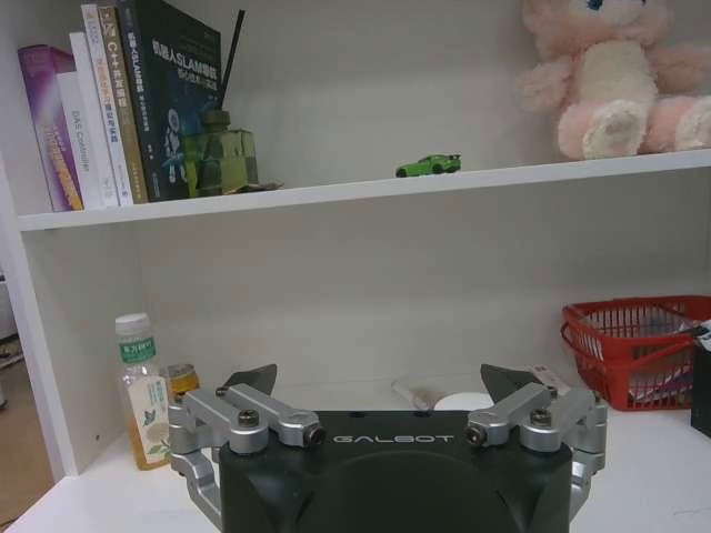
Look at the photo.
What distance separates pixel column 240, row 213 from the camera? A rough figure will do.
Answer:
approx. 74 cm
Tell me the distance from the camera to pixel column 194, row 339. A rough figure will do.
Answer:
approx. 79 cm
how far away is pixel column 521, row 347 from the camera in this shot
A rough figure will do.
Answer:
approx. 76 cm
Please give distance of pixel column 571, row 190 from pixel column 362, row 136. A rough figure will do.
Answer:
approx. 35 cm
What's the camera depth reading for pixel column 362, row 136? A rough figure will do.
Answer:
approx. 71 cm
What depth does the camera see pixel column 571, row 190 at? A rough figure will do.
Answer:
approx. 71 cm
